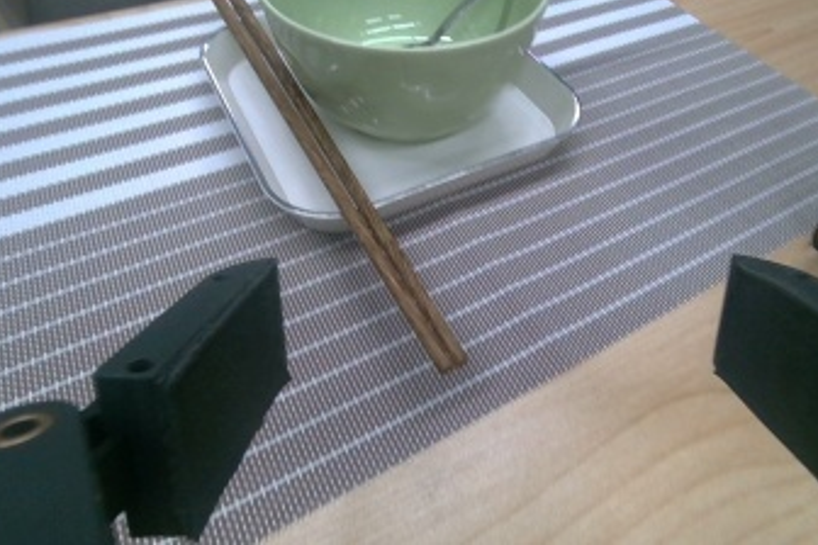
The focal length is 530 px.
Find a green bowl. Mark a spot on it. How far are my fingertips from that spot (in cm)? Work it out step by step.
Where the fingertips would meet: at (491, 288), depth ≈ 11.4 cm
Green bowl: at (346, 8), depth ≈ 26.2 cm
Forward = object depth - fingertip depth = 26.2 - 11.4 = 14.8 cm
Right of the fingertips ≈ -5.9 cm
Down from the fingertips ≈ -12.9 cm
Straight-line distance = √(forward² + right² + down²) = √(14.8² + (-5.9)² + (-12.9)²) = 20.5 cm
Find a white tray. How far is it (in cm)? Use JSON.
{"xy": [407, 173], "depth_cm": 23.7}
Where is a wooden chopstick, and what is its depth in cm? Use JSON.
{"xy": [393, 266], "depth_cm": 18.5}
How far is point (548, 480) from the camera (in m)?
0.165
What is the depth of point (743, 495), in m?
0.165
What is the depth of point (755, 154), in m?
0.265
